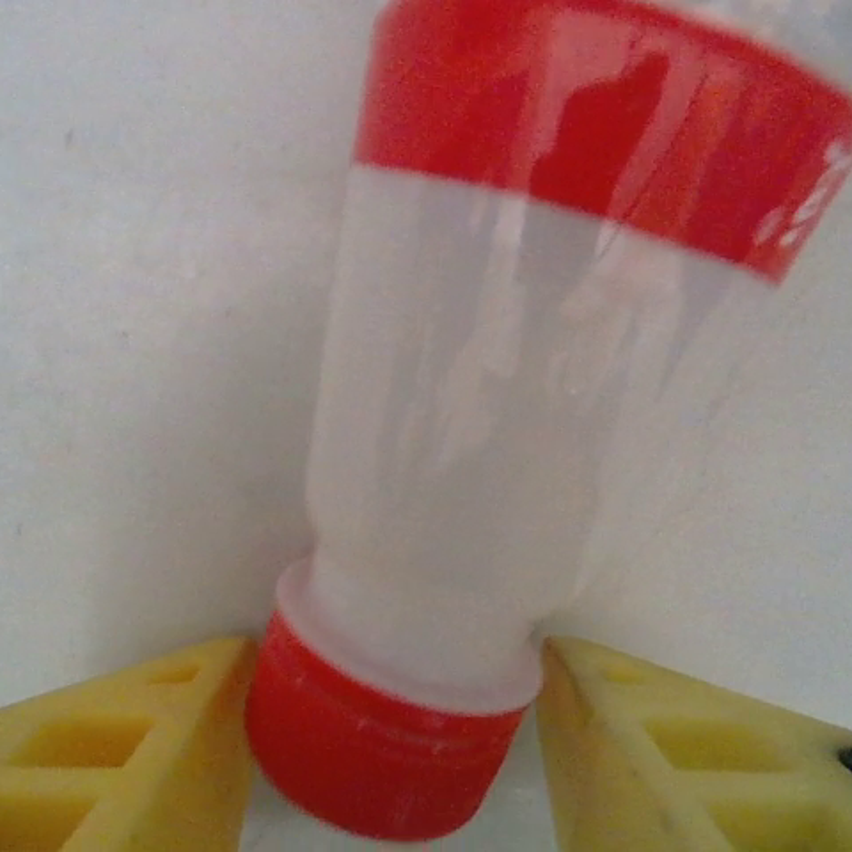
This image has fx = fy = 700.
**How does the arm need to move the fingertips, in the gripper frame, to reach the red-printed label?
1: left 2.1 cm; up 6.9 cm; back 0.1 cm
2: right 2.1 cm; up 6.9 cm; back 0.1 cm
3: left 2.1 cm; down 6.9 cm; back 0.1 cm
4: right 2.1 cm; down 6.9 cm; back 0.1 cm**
2: right 2.1 cm; up 6.9 cm; back 0.1 cm

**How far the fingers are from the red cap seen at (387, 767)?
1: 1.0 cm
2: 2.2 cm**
2: 2.2 cm

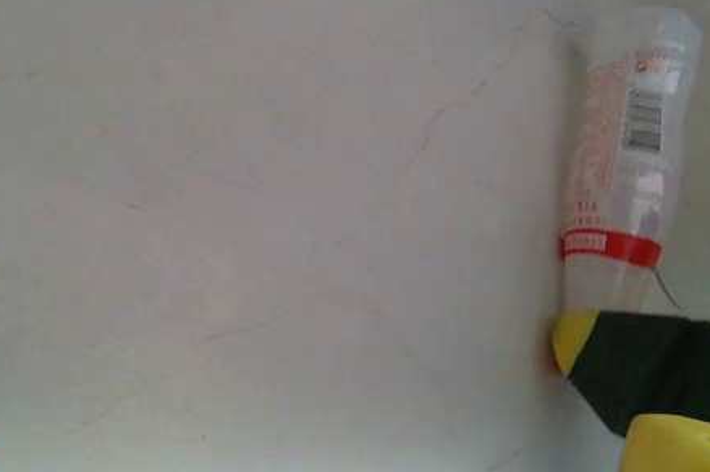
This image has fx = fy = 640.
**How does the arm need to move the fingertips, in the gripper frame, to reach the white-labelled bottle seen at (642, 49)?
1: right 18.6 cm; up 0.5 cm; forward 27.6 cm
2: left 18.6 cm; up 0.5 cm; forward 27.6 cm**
1: right 18.6 cm; up 0.5 cm; forward 27.6 cm

